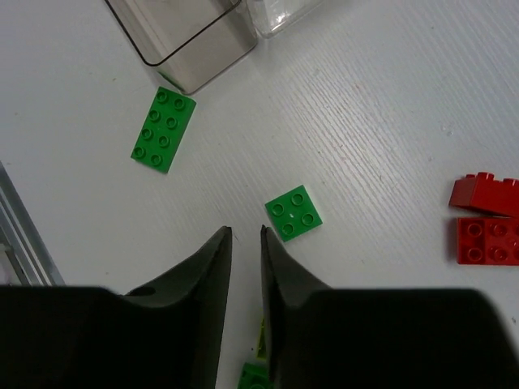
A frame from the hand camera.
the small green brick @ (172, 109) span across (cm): 3
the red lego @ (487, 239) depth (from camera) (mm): 208
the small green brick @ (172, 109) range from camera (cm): 25
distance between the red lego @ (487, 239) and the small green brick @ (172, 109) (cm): 25
